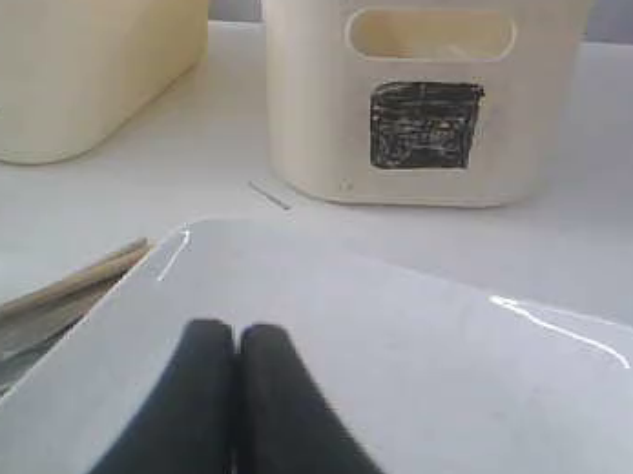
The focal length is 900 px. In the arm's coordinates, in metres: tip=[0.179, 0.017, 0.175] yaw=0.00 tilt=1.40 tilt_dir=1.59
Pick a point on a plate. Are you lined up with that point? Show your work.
Plate: pixel (456, 380)
Going straight down, the gripper lands: below the image
Error right in the image ≈ 0.079 m
Error up in the image ≈ 0.171 m
Image right, in the arm's axes = (cos(yaw), sin(yaw)) = (cos(0.00), sin(0.00)) = (1.000, 0.000)
Image up, in the arm's axes = (-sin(yaw), cos(yaw)) = (0.000, 1.000)
Move = error right × image right + error up × image up = 0.079 × (1.000, 0.000) + 0.171 × (0.000, 1.000) = (0.079, 0.171) m
Goal = tip + move = (0.179, 0.017) + (0.079, 0.171) = (0.258, 0.188) m
Length of the move = √(0.079² + 0.171²) = 0.188 m
Lined up (within 0.02 m)? 0.188 ≥ 0.02, so no
